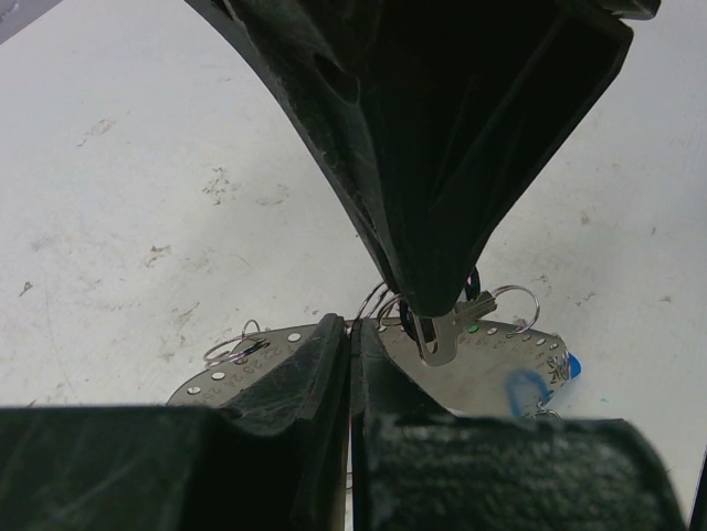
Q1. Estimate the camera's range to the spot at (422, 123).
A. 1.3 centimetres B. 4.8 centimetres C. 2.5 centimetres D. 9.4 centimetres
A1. D.

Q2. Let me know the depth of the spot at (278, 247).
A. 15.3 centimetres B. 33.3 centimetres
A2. B.

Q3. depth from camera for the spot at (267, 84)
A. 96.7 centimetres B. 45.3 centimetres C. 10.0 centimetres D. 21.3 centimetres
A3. C.

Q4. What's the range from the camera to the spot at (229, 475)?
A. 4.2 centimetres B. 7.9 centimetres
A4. A.

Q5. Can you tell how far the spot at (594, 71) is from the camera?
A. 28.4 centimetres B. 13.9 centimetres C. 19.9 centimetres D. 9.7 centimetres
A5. D.

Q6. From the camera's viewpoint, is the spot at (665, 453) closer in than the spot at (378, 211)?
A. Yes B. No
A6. B.

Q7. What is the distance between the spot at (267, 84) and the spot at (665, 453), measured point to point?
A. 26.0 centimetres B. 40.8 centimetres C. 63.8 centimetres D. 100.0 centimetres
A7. A.

